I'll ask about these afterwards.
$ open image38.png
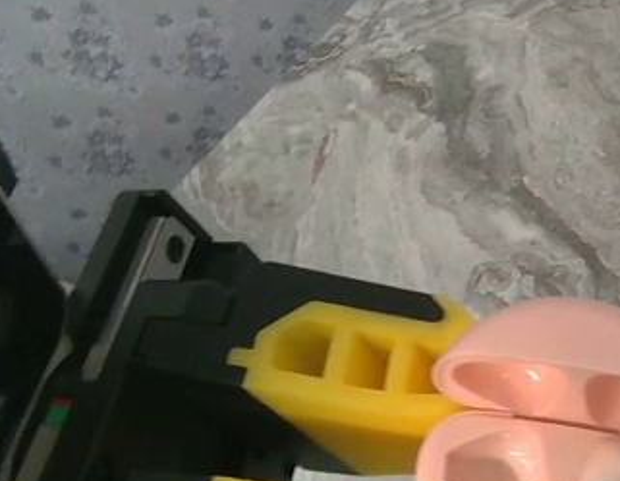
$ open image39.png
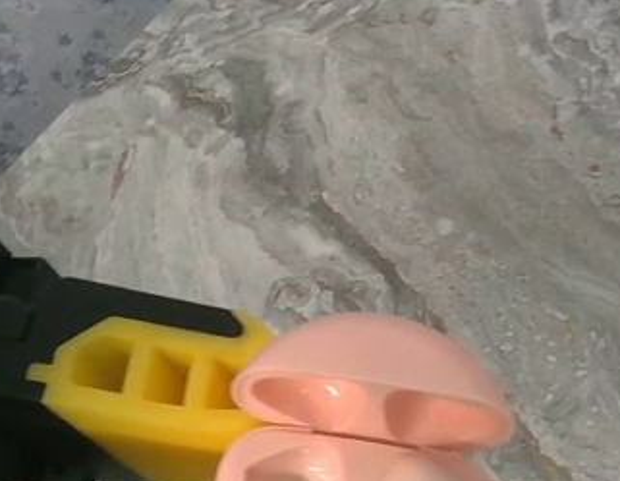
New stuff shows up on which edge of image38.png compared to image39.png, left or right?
Left
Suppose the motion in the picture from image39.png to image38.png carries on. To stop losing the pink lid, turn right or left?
Right
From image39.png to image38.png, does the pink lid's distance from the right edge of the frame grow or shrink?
Shrink
